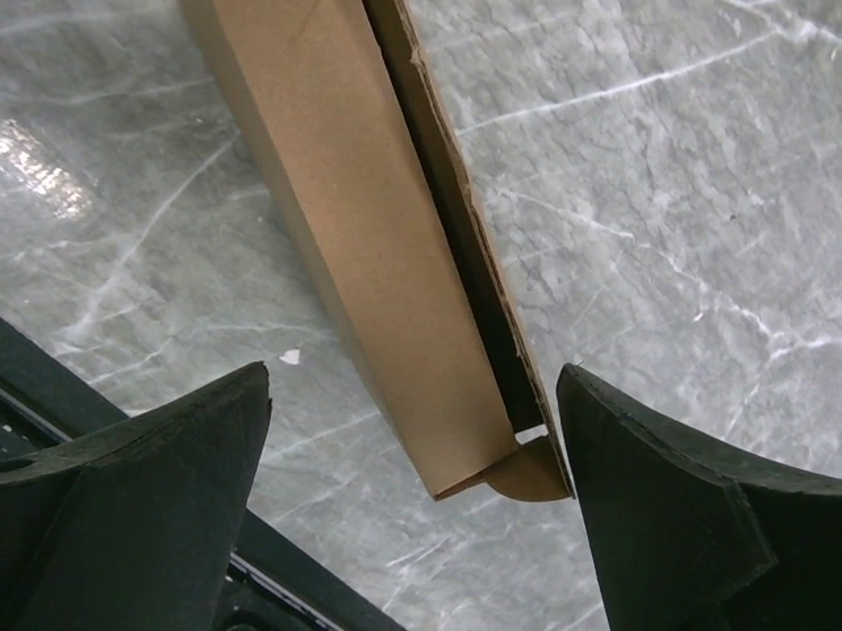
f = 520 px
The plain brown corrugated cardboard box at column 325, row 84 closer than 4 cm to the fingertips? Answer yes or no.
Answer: no
